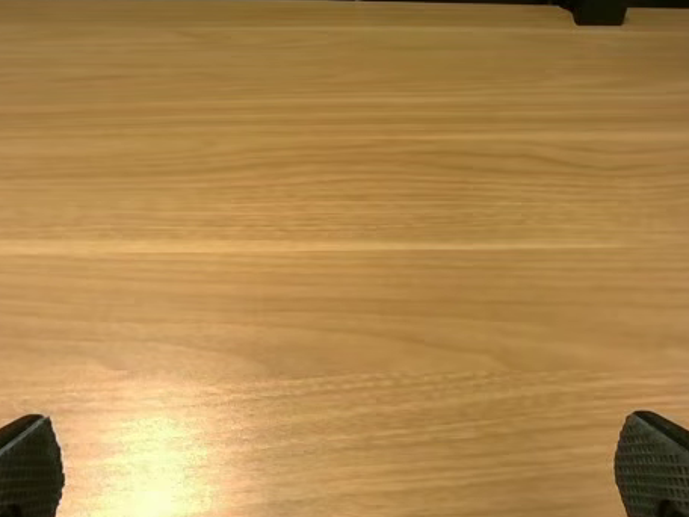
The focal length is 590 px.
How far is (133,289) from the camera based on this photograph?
0.28 meters

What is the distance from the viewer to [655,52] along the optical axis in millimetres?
513

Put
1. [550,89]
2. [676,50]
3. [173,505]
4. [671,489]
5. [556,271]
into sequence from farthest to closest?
[676,50], [550,89], [556,271], [173,505], [671,489]

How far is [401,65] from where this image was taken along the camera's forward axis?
471mm

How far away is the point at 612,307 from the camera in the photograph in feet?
0.95

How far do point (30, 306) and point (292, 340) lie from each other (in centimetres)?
12.5

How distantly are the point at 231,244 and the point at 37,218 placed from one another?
11.1 cm

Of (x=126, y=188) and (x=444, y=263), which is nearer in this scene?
(x=444, y=263)

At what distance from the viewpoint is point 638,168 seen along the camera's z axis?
379 mm

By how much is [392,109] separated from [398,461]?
267 millimetres

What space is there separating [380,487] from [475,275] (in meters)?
0.12

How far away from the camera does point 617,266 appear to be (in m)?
0.31

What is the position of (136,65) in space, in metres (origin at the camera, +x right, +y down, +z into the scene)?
(-0.162, -0.151, 0.454)

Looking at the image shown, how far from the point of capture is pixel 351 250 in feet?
1.02

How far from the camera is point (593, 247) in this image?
32.2 centimetres

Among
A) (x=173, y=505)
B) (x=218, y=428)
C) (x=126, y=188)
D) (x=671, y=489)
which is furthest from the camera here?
(x=126, y=188)

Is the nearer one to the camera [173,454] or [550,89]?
[173,454]

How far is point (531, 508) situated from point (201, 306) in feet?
0.54

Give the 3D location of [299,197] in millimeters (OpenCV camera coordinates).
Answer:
(-26, -35, 342)

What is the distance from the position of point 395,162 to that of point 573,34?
0.28m

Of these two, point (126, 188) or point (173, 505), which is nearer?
point (173, 505)

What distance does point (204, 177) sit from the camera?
0.35 meters

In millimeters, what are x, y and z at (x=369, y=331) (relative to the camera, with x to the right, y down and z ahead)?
(11, 33, 272)
